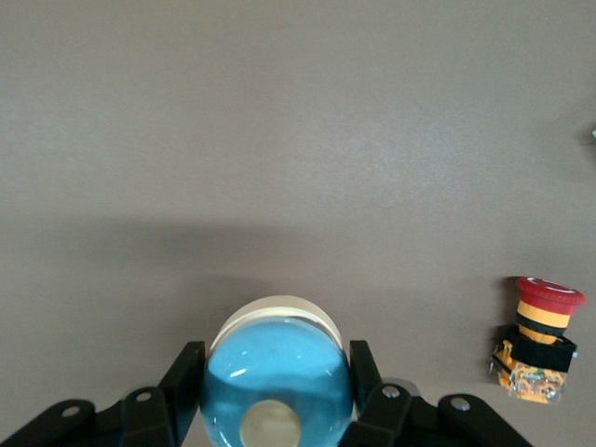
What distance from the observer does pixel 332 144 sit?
24.7cm

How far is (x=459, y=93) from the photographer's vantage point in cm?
24.4

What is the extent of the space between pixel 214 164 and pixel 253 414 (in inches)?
6.91

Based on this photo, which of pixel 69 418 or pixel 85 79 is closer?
pixel 69 418

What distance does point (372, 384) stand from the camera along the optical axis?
0.393 feet

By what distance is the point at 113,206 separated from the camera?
0.25m

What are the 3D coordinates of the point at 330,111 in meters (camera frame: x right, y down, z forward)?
(0.020, -0.078, 0.246)

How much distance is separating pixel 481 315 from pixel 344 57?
20.3 cm

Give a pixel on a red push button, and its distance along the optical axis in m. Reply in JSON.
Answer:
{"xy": [537, 340], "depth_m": 0.229}

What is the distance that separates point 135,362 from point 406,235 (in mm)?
214

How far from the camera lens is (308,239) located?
25.1cm

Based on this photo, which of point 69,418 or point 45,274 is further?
point 45,274

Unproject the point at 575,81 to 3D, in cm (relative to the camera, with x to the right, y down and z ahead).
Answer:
(18.7, -9.7, 24.2)

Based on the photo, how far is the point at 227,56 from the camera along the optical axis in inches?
9.63

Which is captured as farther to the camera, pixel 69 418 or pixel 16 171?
pixel 16 171

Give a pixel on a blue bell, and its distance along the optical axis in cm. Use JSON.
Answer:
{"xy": [277, 382], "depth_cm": 11.8}

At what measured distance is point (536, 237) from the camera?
249 mm

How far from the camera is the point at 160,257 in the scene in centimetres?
25.4

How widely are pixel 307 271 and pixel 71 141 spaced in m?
0.19
